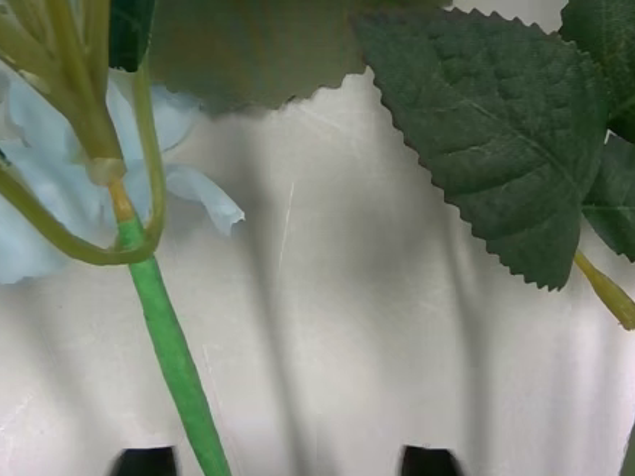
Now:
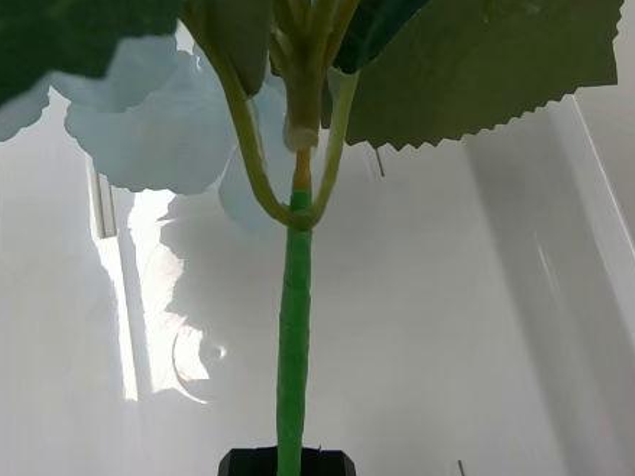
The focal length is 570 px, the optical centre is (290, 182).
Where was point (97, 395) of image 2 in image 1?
out of view
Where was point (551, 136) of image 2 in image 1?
out of view
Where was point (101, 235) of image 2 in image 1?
out of view
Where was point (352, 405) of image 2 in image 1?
out of view
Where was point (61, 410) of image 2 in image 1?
out of view
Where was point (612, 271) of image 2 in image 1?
out of view
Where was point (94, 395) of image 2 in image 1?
out of view
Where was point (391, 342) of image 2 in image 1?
out of view
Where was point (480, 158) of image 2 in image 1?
out of view
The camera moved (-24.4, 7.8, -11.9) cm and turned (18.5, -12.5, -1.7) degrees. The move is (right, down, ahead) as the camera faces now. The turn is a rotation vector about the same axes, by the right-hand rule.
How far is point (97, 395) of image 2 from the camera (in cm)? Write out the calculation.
Same point in image 1: out of view, so can't triangulate
Depth ≈ 20.6 cm
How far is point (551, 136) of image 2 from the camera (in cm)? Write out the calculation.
Same point in image 1: out of view, so can't triangulate
Depth ≈ 22.4 cm
